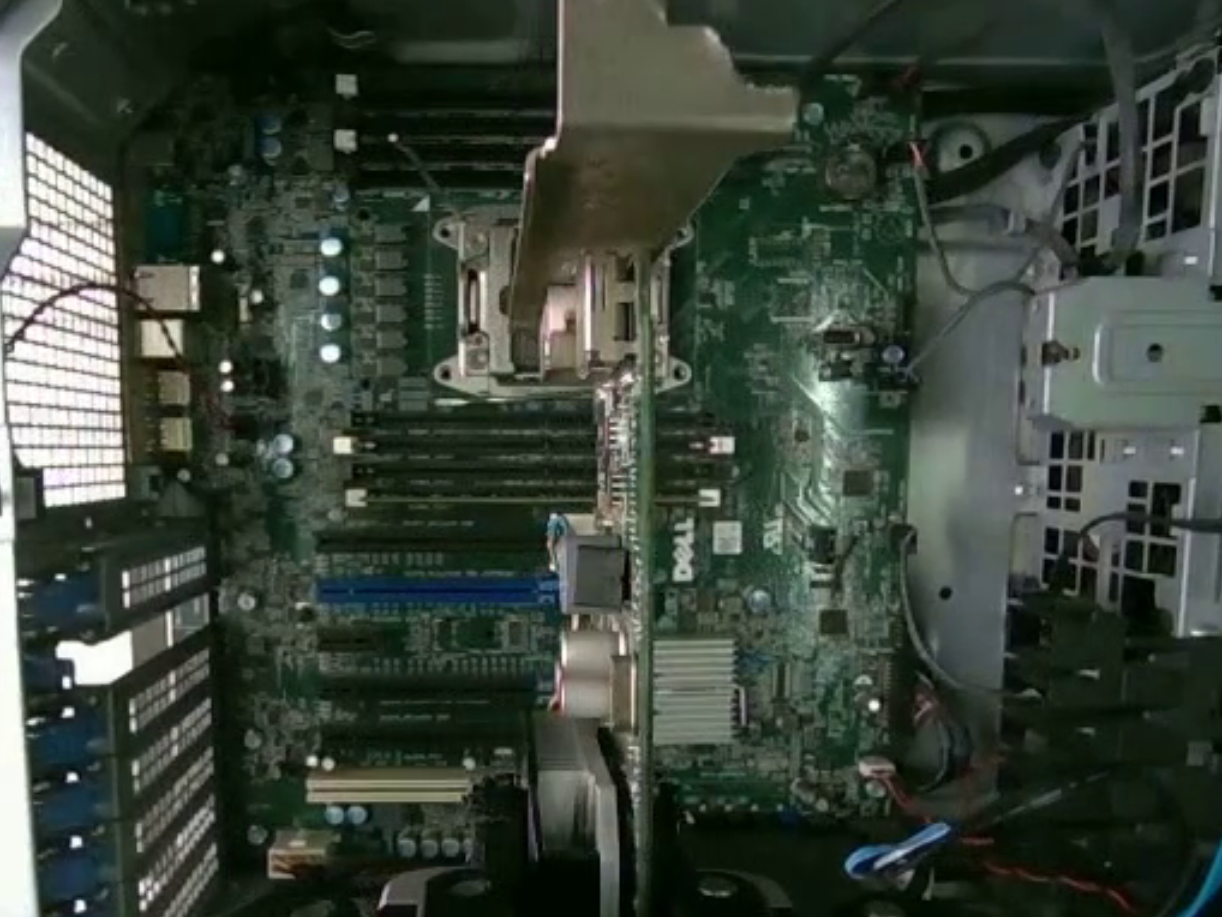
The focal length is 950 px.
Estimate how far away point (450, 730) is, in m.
0.396
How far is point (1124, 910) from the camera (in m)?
0.329
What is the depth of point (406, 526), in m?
0.386
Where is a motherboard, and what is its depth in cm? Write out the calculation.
Pixel: (392, 505)
Endpoints: (166, 477), (903, 477)
Apparent size = 903 − 166 = 737 px
Physical size ≈ 29.9 cm
Depth = focal length × physical size / apparent size = 950 × 29.9 / 737 = 38.5 cm
